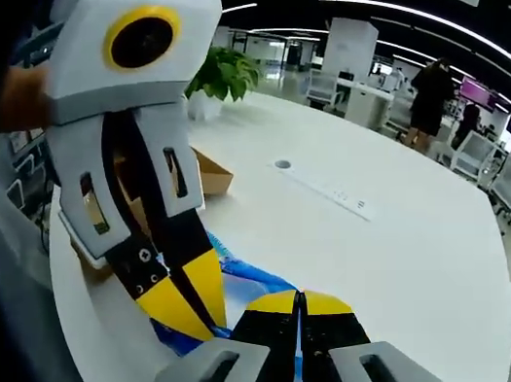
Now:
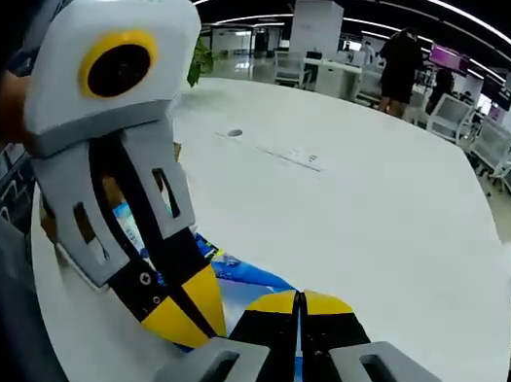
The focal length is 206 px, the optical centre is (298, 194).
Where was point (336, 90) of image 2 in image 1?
[366, 117]
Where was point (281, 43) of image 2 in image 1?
[314, 59]
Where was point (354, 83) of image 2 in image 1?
[384, 109]
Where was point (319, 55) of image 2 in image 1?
[351, 76]
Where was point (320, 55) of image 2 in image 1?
[352, 77]
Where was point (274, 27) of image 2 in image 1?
[308, 42]
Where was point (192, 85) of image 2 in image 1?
[234, 100]
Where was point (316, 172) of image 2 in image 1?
[364, 220]
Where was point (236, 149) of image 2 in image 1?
[285, 184]
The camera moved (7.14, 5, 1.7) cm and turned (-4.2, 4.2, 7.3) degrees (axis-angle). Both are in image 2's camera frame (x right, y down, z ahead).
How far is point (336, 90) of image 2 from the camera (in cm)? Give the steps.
In image 1: (366, 117)
Lens distortion: too large to triangulate
Estimated depth ≈ 273.8 cm
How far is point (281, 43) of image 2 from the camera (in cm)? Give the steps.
In image 1: (314, 59)
Lens distortion: too large to triangulate
Estimated depth ≈ 454.1 cm
